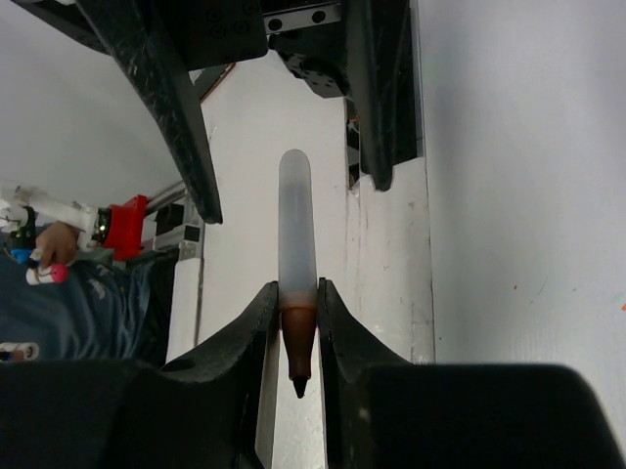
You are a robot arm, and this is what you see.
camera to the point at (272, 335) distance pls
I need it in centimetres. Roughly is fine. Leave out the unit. 10
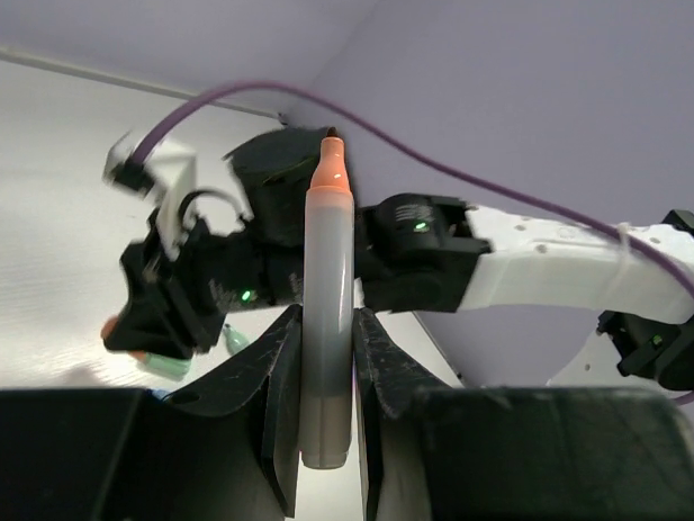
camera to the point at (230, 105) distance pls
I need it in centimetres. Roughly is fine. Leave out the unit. 85
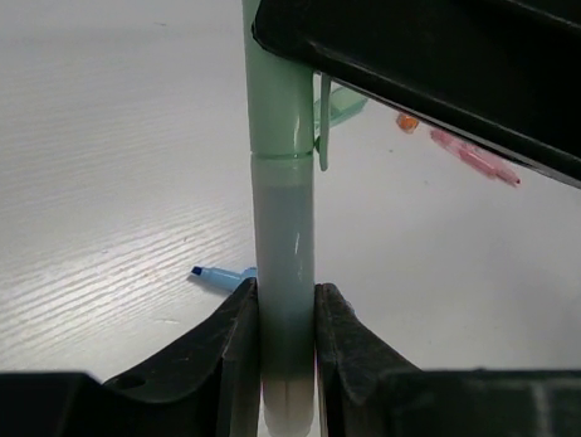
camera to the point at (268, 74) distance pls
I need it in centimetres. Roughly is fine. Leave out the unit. 10
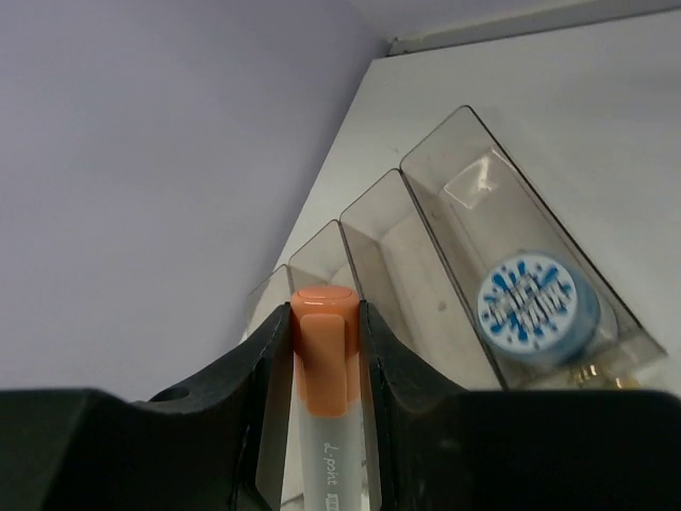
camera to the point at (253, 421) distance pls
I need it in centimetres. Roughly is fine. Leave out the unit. 7
